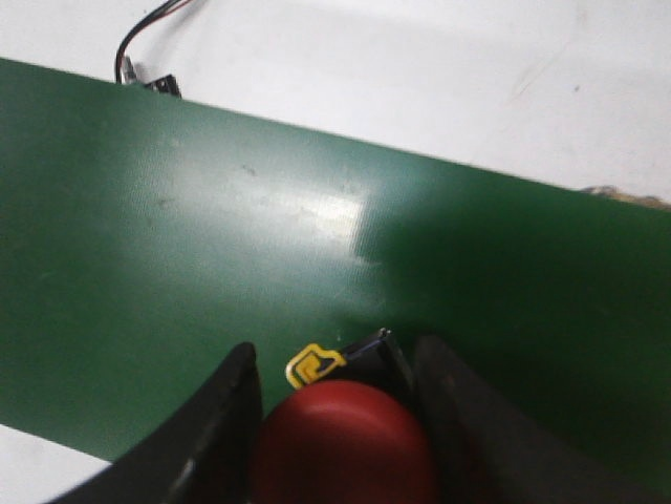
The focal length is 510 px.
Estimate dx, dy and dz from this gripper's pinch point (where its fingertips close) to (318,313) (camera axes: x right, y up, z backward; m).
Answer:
(-0.008, 0.004, -0.083)

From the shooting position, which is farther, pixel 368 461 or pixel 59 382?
pixel 59 382

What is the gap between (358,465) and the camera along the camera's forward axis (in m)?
0.092

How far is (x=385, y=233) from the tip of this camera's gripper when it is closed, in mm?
88

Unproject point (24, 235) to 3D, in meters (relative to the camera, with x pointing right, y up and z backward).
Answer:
(-0.128, 0.002, -0.216)

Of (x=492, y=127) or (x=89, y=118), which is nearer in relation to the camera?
(x=89, y=118)

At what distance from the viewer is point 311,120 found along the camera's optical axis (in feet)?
0.898

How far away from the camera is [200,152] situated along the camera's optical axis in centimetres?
20.5

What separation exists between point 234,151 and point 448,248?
9.1cm

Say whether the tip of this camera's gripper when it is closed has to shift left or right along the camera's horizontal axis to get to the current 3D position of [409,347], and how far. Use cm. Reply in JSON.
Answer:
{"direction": "right", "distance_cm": 2.6}

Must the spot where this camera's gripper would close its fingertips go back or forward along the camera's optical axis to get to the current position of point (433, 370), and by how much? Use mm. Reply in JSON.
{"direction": "back", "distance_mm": 21}

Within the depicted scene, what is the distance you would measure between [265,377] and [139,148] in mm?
104

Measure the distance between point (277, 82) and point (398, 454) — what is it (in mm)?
225

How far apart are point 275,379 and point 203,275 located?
0.162ft

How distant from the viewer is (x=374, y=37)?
269mm

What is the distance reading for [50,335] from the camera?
0.702ft

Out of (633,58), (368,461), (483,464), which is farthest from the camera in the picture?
(633,58)

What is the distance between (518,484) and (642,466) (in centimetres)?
15.8

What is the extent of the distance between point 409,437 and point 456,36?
0.224m

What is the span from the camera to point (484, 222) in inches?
7.49

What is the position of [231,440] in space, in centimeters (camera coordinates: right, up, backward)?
(-1.7, -3.3, -8.6)

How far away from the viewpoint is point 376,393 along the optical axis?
99 mm

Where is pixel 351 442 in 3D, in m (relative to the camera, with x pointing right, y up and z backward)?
(0.003, -0.036, -0.093)

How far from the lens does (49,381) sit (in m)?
0.214

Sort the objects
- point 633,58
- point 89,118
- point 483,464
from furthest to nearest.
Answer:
point 633,58 > point 89,118 > point 483,464

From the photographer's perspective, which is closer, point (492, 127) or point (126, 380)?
point (126, 380)

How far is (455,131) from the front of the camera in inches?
10.33
